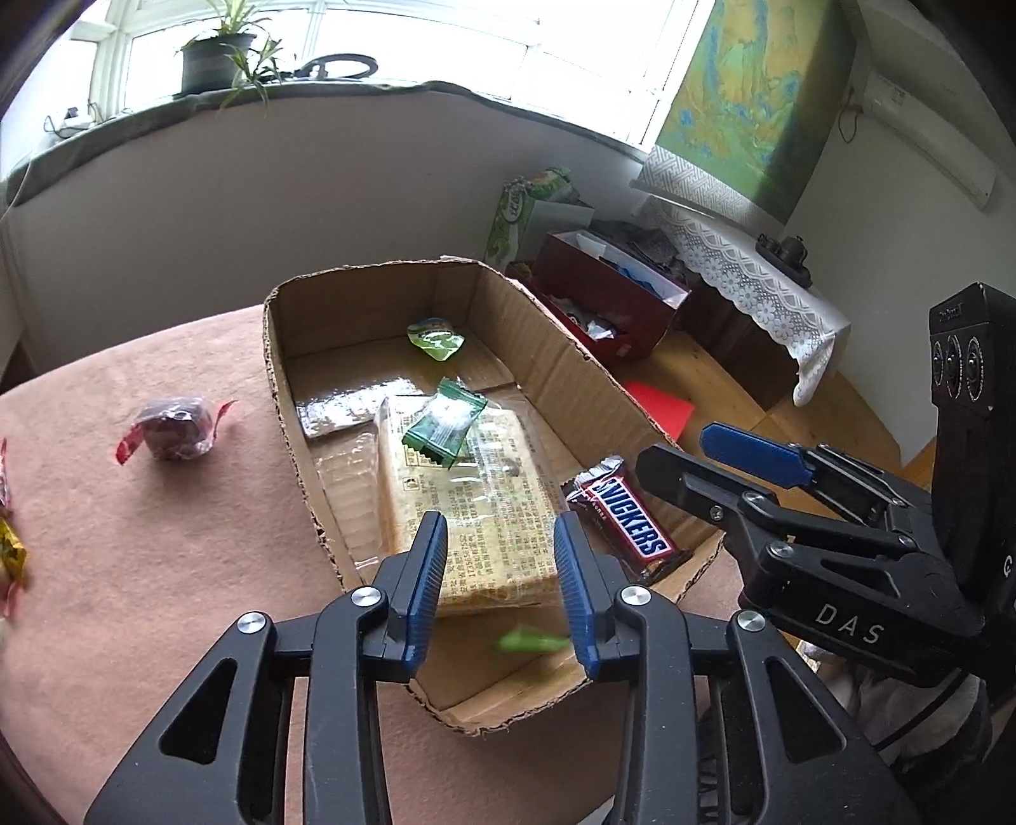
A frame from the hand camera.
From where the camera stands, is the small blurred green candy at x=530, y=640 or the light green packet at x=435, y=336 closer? The small blurred green candy
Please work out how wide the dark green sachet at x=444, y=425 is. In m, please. 0.023 m
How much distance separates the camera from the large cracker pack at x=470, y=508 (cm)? 16.0 cm
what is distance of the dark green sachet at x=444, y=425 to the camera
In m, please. 0.177 m
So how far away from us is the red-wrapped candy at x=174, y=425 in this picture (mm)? 157 mm
